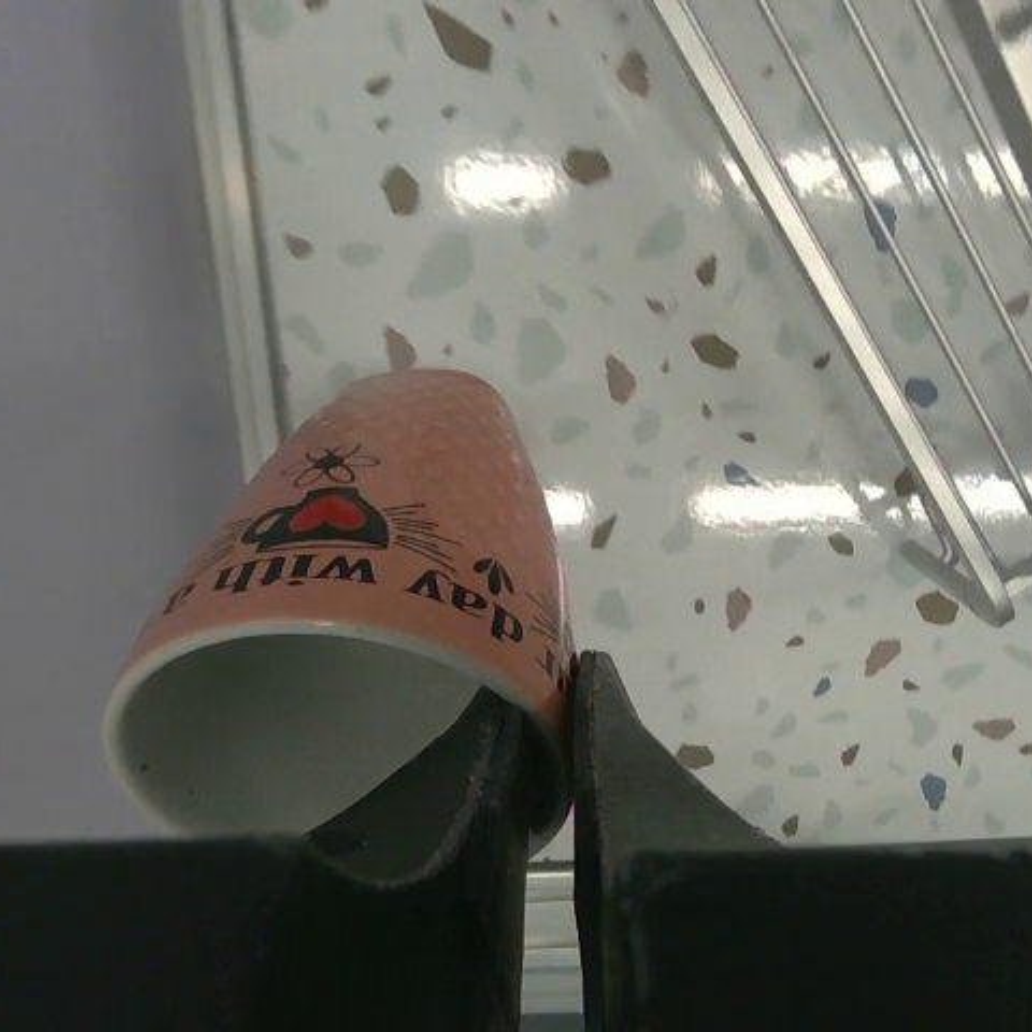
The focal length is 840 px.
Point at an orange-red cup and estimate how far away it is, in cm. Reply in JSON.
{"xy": [375, 581], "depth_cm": 11.0}
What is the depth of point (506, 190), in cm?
34.0
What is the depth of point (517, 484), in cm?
15.7
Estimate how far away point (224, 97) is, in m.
0.34
